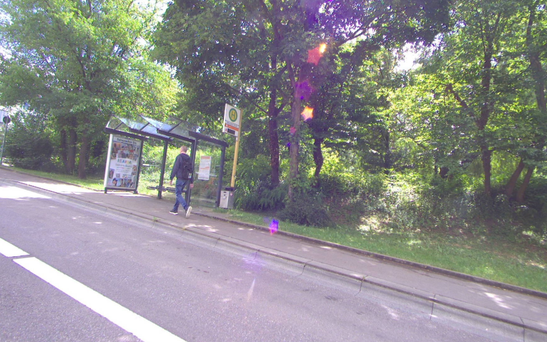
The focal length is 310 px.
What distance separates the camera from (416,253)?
23.4 ft

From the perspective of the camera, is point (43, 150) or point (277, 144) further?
point (43, 150)

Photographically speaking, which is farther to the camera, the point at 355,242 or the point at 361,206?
the point at 361,206

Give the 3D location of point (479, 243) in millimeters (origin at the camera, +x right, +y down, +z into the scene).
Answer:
(6264, 2122, 9257)

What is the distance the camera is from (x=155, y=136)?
11.9 metres

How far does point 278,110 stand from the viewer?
14.2 metres

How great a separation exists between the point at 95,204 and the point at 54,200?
169 cm

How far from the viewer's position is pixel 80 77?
55.0 feet

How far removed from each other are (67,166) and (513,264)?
23.4 metres

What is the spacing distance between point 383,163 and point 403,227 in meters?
10.5

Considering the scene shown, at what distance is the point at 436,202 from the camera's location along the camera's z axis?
39.4 ft

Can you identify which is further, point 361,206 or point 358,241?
point 361,206

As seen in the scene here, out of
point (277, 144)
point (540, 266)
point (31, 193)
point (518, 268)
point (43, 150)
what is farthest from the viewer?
point (43, 150)

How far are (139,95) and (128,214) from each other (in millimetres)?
14129

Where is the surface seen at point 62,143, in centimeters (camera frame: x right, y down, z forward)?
(-1416, -178, 2105)

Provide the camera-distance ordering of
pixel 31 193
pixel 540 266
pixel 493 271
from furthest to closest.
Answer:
pixel 31 193, pixel 540 266, pixel 493 271

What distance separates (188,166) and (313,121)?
17.1 feet

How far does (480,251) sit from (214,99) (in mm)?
12381

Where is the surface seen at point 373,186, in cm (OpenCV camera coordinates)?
(451, 67, 1382)

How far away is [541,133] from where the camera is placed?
345 inches

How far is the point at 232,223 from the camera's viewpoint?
28.1 ft

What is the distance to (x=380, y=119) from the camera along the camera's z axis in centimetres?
1164

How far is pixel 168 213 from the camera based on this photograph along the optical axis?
889 centimetres
